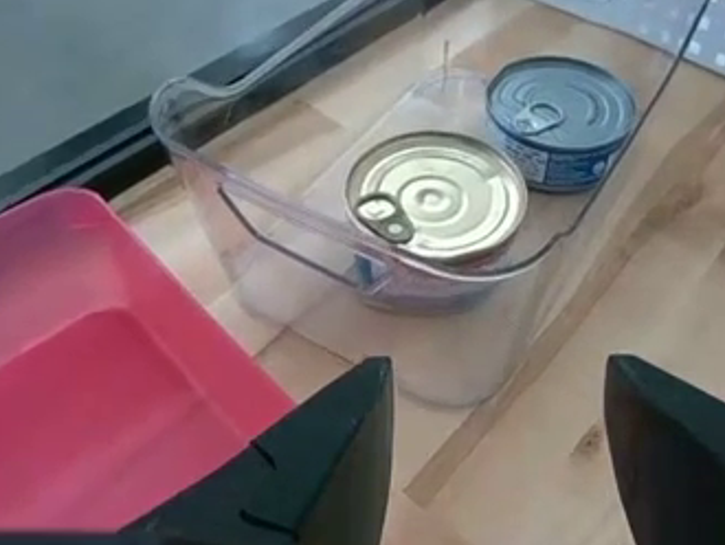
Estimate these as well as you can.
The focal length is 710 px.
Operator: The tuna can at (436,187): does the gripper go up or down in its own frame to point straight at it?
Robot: down
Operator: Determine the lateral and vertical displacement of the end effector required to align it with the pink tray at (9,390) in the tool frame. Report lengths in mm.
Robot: 198 millimetres left, 104 millimetres down
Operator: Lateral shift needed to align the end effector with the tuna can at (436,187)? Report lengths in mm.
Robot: 12 millimetres left
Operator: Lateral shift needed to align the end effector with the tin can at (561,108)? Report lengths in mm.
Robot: 57 millimetres right
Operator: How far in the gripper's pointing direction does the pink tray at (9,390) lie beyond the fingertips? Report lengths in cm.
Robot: 17.2 centimetres
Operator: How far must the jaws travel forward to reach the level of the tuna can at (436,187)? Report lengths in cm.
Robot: 23.4 centimetres
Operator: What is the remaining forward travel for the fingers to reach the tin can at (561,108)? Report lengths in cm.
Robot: 30.7 centimetres
